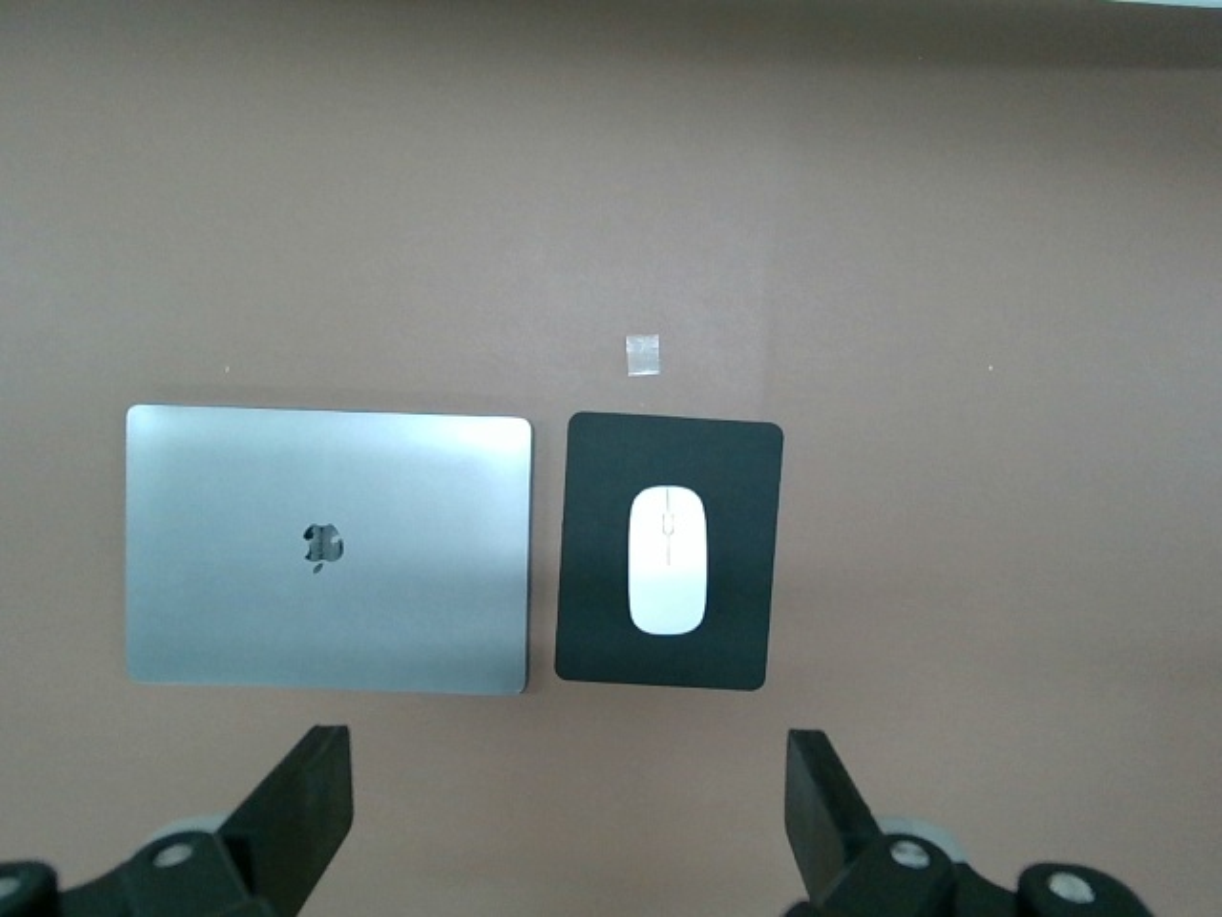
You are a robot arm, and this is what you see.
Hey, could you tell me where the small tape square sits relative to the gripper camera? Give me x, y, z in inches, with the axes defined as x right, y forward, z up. (0.7, 21.8, 3.5)
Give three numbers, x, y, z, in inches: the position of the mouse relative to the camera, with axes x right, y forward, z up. (1.5, 21.9, -1.8)
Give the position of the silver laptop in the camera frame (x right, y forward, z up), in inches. (-8.8, 21.5, -2.4)
